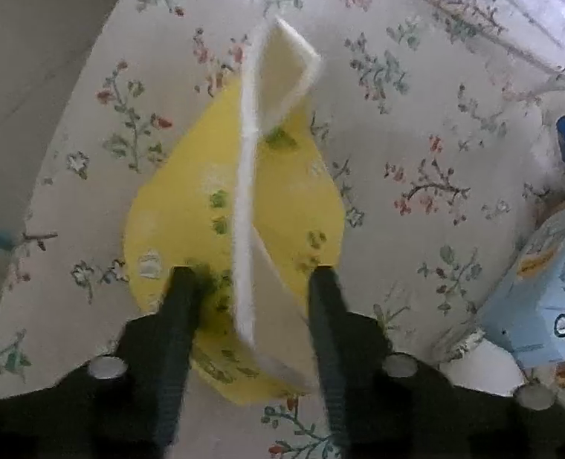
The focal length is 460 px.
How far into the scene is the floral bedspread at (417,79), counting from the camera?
25.6cm

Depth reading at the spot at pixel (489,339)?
20.1cm

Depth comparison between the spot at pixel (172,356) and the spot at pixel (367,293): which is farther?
the spot at pixel (367,293)

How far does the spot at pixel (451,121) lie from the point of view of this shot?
25.7cm

